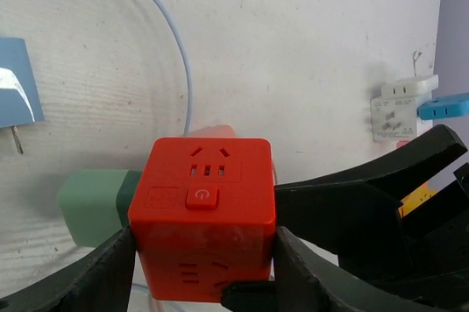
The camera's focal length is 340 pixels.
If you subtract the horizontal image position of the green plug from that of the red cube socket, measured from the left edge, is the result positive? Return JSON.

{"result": "yes"}

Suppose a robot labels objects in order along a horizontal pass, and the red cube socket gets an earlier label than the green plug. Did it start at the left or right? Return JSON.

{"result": "right"}

